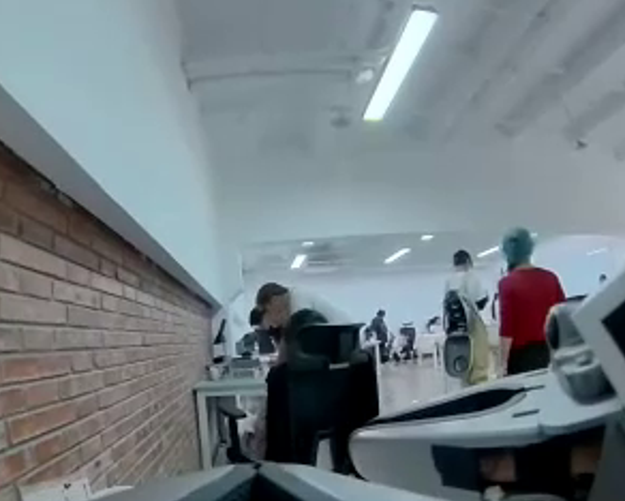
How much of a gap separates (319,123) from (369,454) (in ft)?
10.89

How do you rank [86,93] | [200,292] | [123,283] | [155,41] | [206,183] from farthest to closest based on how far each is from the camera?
[206,183], [200,292], [155,41], [123,283], [86,93]

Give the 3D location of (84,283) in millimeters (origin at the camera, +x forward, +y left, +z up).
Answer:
(727, 603, -68)

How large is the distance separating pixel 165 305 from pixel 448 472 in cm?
163.4

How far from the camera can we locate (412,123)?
3728 mm

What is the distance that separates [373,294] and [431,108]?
251.6cm

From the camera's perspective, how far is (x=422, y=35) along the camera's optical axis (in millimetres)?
2069

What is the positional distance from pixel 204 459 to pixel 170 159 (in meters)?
1.87

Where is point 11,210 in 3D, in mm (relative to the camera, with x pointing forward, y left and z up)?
(467, 564, 105)

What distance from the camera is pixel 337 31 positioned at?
2.32 meters

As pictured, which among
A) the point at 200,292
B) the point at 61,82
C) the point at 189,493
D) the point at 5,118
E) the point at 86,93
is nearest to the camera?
the point at 189,493

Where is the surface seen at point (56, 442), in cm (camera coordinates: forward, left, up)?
(46.7, 53.6, -38.9)

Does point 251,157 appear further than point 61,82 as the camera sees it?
Yes

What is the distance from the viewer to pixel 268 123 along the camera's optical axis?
3.08 metres

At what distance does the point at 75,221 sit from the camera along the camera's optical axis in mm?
722

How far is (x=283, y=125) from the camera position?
10.262 ft

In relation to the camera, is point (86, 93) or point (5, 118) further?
point (86, 93)

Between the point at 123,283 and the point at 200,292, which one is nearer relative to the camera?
the point at 123,283

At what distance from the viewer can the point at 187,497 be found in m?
0.06

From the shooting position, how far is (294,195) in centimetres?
355.9

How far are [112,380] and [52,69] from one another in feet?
2.71

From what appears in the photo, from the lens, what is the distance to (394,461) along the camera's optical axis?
0.418ft

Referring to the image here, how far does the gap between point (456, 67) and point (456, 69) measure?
23 millimetres
